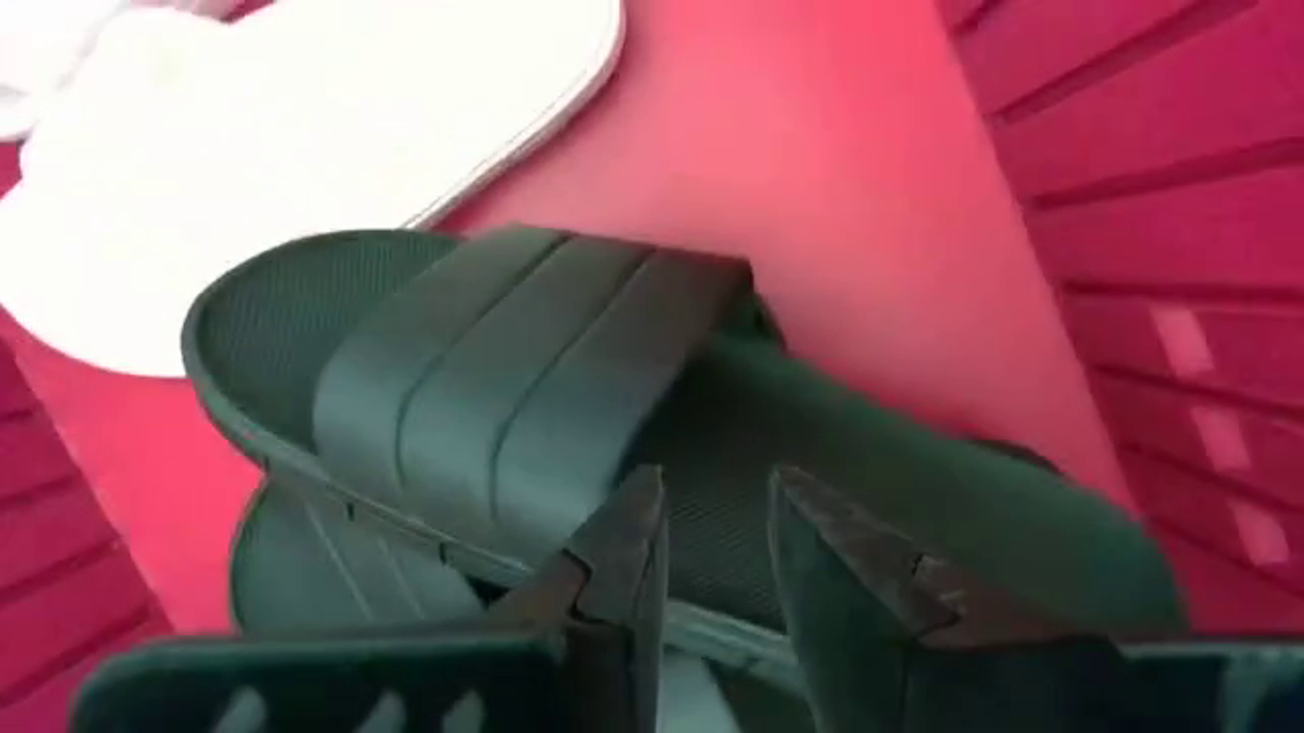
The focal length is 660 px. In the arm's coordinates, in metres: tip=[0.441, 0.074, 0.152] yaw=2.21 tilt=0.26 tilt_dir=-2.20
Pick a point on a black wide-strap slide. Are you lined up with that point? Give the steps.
Black wide-strap slide: at (445, 377)
Spot straight below the gripper: (715, 386)
Error right in the picture: about -0.058 m
Error up in the picture: about 0.016 m
Picture right, in the arm's axes = (cos(yaw), sin(yaw)) = (cos(2.21), sin(2.21)) = (-0.597, 0.803)
Picture up, in the arm's axes = (-sin(yaw), cos(yaw)) = (-0.803, -0.597)
Move = error right * picture right + error up * picture up = -0.058 * (-0.597, 0.803) + 0.016 * (-0.803, -0.597) = (0.022, -0.056) m
Target = tip + move = (0.441, 0.074) + (0.022, -0.056) = (0.463, 0.018) m
Distance to move = sqrt(0.022^2 + (-0.056)^2) = 0.060 m
Lined up (within 0.02 m)? 0.060 >= 0.02, so no
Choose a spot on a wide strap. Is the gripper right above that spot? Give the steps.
Wide strap: at (496, 383)
Spot straight below the gripper: (715, 386)
Error right in the picture: about -0.047 m
Error up in the picture: about 0.014 m
Picture right, in the arm's axes = (cos(yaw), sin(yaw)) = (cos(2.21), sin(2.21)) = (-0.597, 0.803)
Picture up, in the arm's axes = (-sin(yaw), cos(yaw)) = (-0.803, -0.597)
Move = error right * picture right + error up * picture up = -0.047 * (-0.597, 0.803) + 0.014 * (-0.803, -0.597) = (0.017, -0.046) m
Target = tip + move = (0.441, 0.074) + (0.017, -0.046) = (0.458, 0.028) m
Distance to move = sqrt(0.017^2 + (-0.046)^2) = 0.049 m
Lined up (within 0.02 m)? 0.049 >= 0.02, so no
